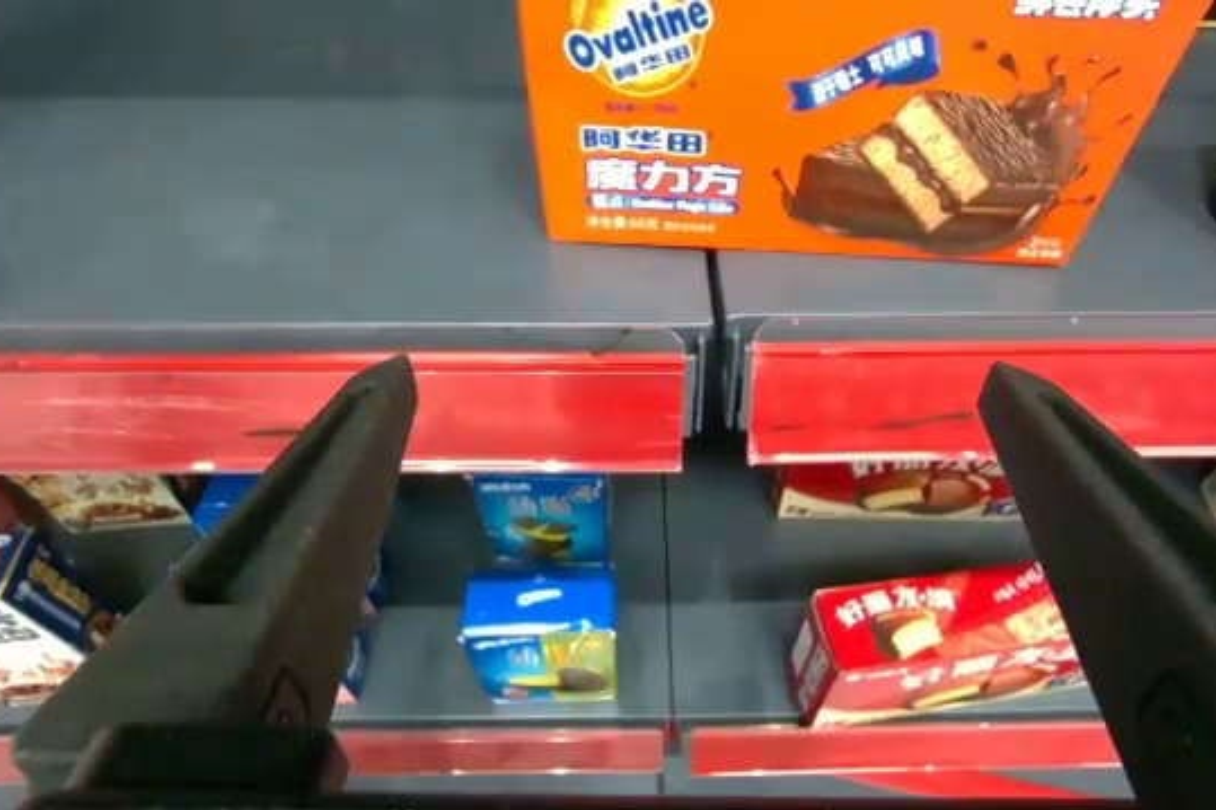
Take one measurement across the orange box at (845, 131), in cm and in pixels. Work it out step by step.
Physical span ≈ 16.8 cm
Edges: (535, 131), (1138, 131)
Apparent span = 1138 - 535 = 603 px
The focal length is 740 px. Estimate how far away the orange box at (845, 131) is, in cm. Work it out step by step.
Depth = focal length * physical span / apparent span = 740 * 16.8 / 603 = 20.6 cm
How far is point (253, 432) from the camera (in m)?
0.23
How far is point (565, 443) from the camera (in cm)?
23.6
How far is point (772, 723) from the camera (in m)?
0.52
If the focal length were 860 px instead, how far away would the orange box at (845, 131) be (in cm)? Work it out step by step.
Depth = focal length * physical span / apparent span = 860 * 16.8 / 603 = 24.0 cm
